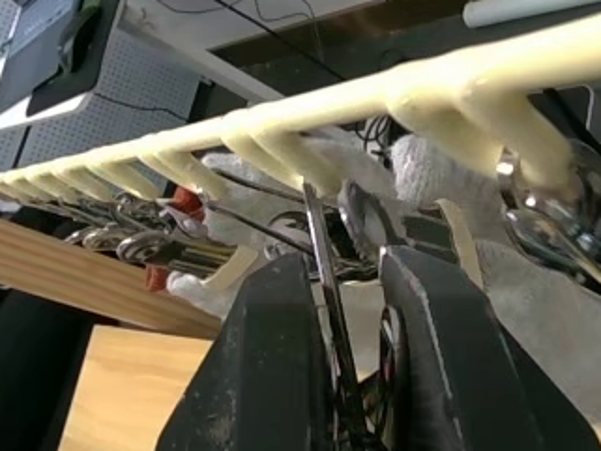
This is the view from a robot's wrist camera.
Question: Is point (14, 266) farther from the camera than the metal clip at (341, 309)? (Y/N)
Answer: Y

Question: is point (345, 450) nearer to camera compared to point (306, 444)
(Y/N)
Answer: N

Question: From the camera, how far is point (347, 367), in mm?
Answer: around 92 millimetres

Question: Looking at this photo, what's the depth of point (309, 408), in mm?
Answer: around 68 millimetres

Question: the depth at point (225, 375), in mm?
Answer: around 72 millimetres

